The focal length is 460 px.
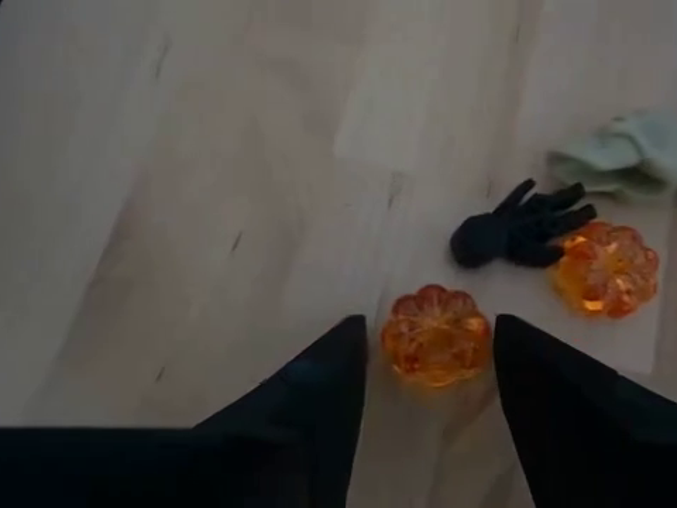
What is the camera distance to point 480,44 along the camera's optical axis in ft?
0.407

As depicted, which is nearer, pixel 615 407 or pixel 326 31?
pixel 615 407

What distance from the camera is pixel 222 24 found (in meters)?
0.127

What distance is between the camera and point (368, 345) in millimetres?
106

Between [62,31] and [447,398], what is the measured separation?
0.445ft

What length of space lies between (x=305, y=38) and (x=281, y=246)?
0.190 ft

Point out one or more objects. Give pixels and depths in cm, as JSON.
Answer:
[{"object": "orange pumpkin trinket", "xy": [435, 335], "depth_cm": 9.7}]

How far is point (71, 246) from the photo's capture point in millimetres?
114

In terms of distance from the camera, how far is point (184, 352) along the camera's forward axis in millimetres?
107

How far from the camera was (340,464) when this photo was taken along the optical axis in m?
0.081

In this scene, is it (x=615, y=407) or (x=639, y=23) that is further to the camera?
(x=639, y=23)

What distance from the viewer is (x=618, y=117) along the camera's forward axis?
107mm

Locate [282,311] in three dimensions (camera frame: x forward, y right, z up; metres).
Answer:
(0.109, -0.013, -0.013)

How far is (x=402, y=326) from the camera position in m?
0.098

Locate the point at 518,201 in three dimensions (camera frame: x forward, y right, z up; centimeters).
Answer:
(10.7, 4.3, 1.3)

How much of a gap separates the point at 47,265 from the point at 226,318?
0.044 meters

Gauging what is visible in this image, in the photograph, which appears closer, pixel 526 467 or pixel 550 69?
pixel 526 467

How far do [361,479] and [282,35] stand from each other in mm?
112
